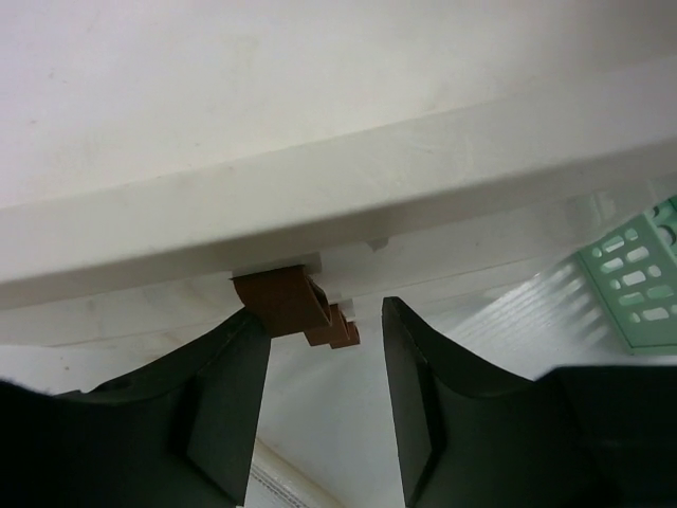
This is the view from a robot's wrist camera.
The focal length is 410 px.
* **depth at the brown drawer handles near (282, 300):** 12 centimetres.
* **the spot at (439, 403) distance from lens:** 6 centimetres.
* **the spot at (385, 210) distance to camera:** 8 centimetres.
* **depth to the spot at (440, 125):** 8 centimetres.
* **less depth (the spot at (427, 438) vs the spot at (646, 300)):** The spot at (427, 438).
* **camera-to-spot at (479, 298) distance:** 30 centimetres.
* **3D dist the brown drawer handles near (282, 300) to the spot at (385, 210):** 5 centimetres.
